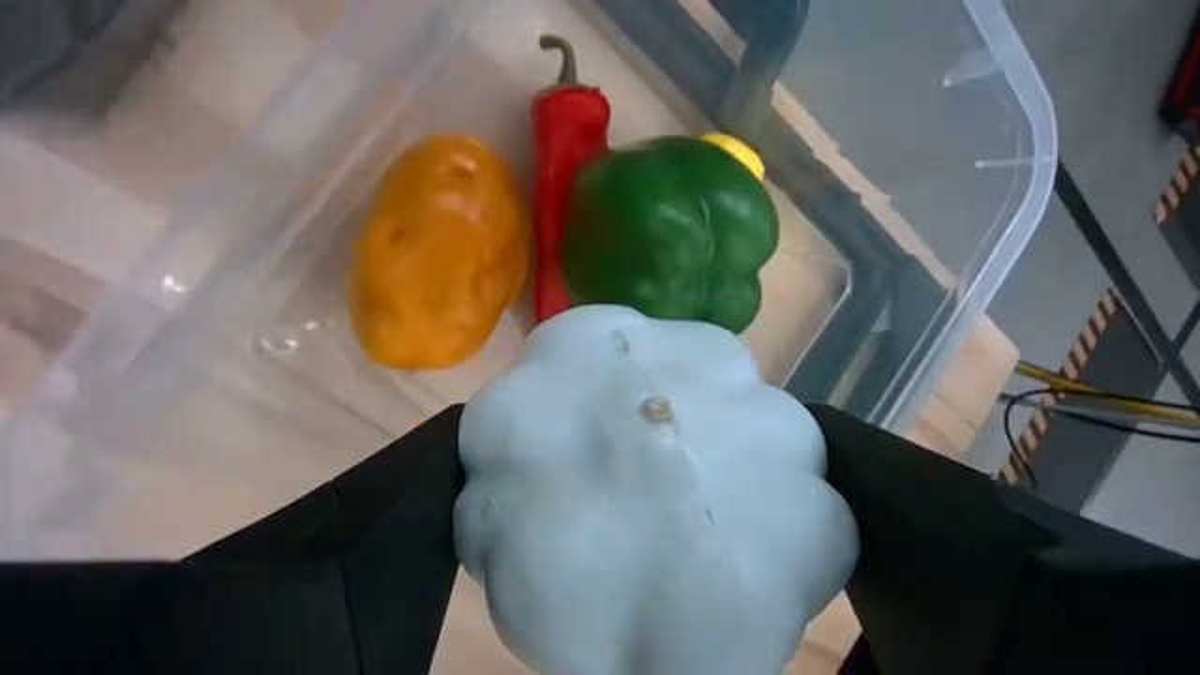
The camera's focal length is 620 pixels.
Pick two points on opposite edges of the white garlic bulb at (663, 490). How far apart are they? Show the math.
True size ≈ 5.2 cm
Endpoints: (462, 490), (835, 490)
Apparent size = 835 - 462 = 373 px
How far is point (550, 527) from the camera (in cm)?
7.5
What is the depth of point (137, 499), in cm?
24.2
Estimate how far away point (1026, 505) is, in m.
0.069
